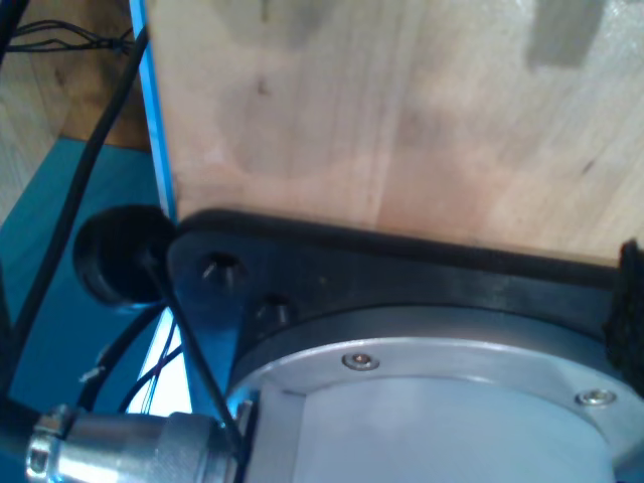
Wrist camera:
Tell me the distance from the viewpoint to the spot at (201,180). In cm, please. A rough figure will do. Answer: 12
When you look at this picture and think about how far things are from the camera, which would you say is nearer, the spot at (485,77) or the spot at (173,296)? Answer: spot at (485,77)
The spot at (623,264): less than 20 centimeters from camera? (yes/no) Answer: Yes
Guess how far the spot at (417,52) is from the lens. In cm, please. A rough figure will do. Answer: 9
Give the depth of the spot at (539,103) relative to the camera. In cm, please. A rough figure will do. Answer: 10
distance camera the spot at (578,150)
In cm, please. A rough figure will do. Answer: 10
